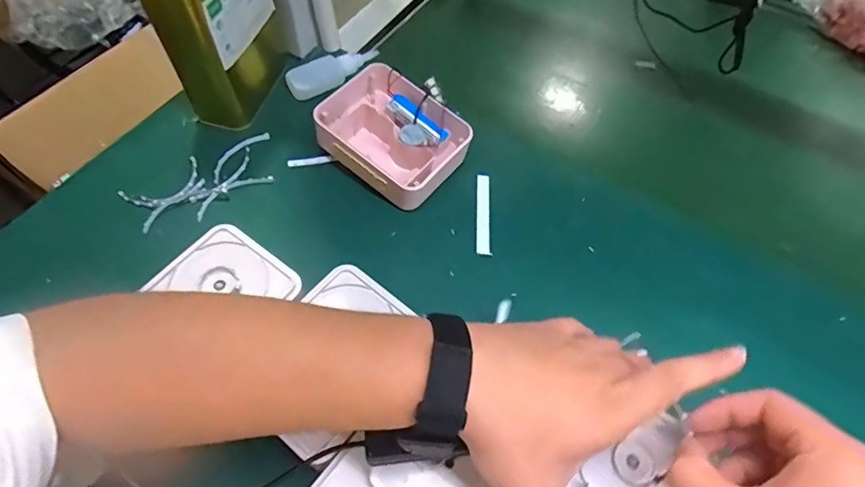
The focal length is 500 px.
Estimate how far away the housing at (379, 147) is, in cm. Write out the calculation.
Edges: (336, 90), (449, 176)
Real size ≈ 13.9 cm
Apparent size = √((449 - 336)² + (176 - 90)²) = 142 px
Distance from the camera = focal length · real size / apparent size = 500 · 13.9 / 142 = 48.9 cm
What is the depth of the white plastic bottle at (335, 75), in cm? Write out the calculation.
Edges: (288, 89), (378, 51)
Real size ≈ 10.6 cm
Apparent size = √((378 - 288)² + (89 - 51)²) = 98 px
Distance from the camera = focal length · real size / apparent size = 500 · 10.6 / 98 = 54.1 cm
